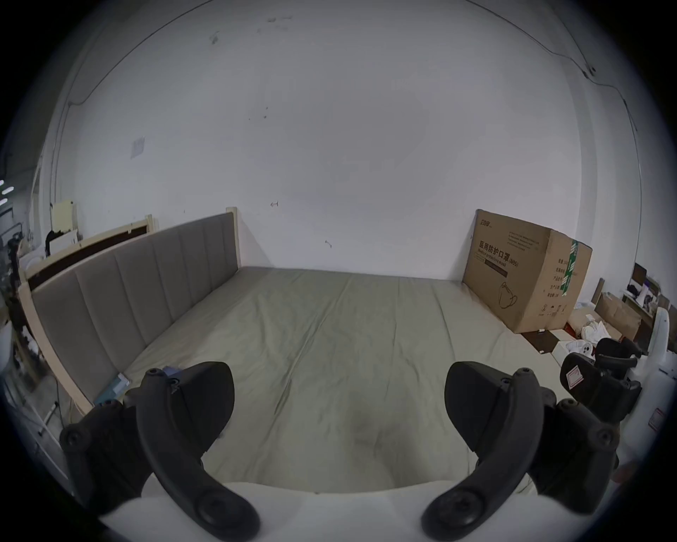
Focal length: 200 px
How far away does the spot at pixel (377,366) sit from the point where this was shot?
Depth: 545 millimetres.

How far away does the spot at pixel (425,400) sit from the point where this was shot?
Depth: 422 millimetres.

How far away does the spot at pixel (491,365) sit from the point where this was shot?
Depth: 509 millimetres.

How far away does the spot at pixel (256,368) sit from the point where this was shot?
Depth: 497 millimetres.

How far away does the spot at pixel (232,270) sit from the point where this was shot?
Depth: 1101 millimetres.

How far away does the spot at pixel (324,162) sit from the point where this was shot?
Depth: 1004 millimetres.

